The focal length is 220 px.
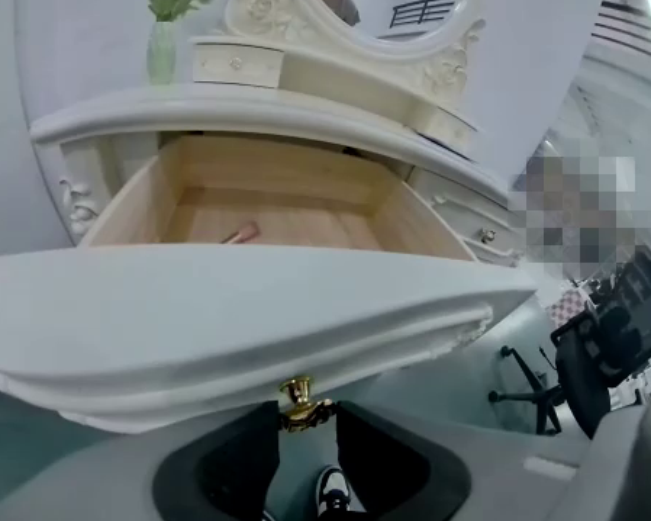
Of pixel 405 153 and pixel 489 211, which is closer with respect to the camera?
pixel 405 153

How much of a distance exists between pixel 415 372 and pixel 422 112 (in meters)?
0.975

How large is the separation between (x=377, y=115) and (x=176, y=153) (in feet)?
1.735

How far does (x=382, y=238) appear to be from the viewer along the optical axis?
0.334m

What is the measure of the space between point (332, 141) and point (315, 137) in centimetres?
2.1

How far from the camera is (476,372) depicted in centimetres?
97.7

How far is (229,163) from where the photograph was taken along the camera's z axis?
11.51 inches

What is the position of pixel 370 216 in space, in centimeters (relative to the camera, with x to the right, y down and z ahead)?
(7.4, -7.3, 36.6)

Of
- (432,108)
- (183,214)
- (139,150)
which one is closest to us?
(139,150)

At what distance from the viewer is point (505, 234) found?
16.41 inches

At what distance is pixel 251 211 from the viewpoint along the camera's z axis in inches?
11.88

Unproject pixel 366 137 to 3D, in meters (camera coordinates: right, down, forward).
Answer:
(0.047, -0.142, 0.242)

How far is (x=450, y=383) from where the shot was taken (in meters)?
0.882

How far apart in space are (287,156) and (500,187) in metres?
0.368

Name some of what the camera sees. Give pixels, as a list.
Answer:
- small gold knob (300,402)

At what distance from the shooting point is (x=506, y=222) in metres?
0.393

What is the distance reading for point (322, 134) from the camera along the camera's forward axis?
0.229m

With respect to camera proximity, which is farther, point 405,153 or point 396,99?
point 396,99
